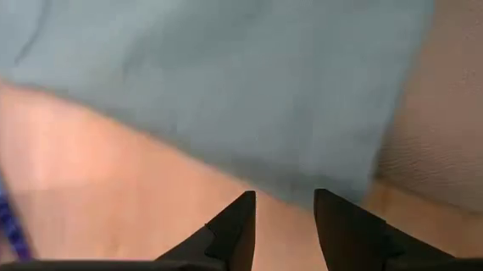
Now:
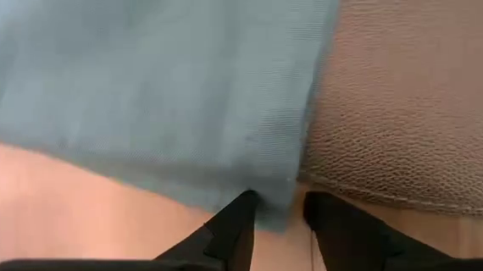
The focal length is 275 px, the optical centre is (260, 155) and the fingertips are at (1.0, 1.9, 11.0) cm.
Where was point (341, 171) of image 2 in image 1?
[415, 173]
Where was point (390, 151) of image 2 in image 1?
[459, 162]
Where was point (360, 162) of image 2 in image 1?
[433, 167]
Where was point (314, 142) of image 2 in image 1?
[394, 145]
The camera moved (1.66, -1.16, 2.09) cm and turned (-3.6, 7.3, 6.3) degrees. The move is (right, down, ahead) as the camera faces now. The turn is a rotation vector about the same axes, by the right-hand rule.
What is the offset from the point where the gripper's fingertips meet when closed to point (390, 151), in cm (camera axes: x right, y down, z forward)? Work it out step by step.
In image 1: (459, 162)
Lens distortion: small
Without the rotation = (459, 162) rotated by (3.6, -7.3, -6.3) degrees = (409, 126)
Shift in y = 126 - 151 = -25 px
Pixels from centre = 126 - 155 = -29 px
Depth = (focal length * move down - pixels from centre * move ahead) / shift = (275 * (-1.16) - (-29) * 2.09) / (-25) = (-319 - (-60.61)) / (-25) = -258.39 / (-25) = 10.3 cm
Right of the camera = (x - centre x) * depth / focal length = (390 - 260) * 10.3 / 275 = 4.9 cm
Down from the camera = (y - centre y) * depth / focal length = (151 - 155) * 10.3 / 275 = -0.1 cm
Offset = (right, down, depth) - fingertips = (4.9, -0.1, 10.3) - (1.0, 1.9, 11.0) = (3.9, -2.0, -0.7) cm
Between the fingers? no
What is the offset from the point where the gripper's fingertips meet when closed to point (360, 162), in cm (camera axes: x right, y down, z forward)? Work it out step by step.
In image 1: (433, 167)
Lens distortion: small
Without the rotation = (433, 167) rotated by (3.6, -7.3, -6.3) degrees = (387, 134)
Shift in y = 134 - 162 = -28 px
Pixels from centre = 134 - 155 = -21 px
Depth = (focal length * move down - pixels from centre * move ahead) / shift = (275 * (-1.16) - (-21) * 2.09) / (-28) = (-319 - (-43.89)) / (-28) = -275.11 / (-28) = 9.8 cm
Right of the camera = (x - centre x) * depth / focal length = (360 - 260) * 9.8 / 275 = 3.6 cm
Down from the camera = (y - centre y) * depth / focal length = (162 - 155) * 9.8 / 275 = 0.2 cm
Offset = (right, down, depth) - fingertips = (3.6, 0.2, 9.8) - (1.0, 1.9, 11.0) = (2.6, -1.7, -1.2) cm
Between the fingers? no
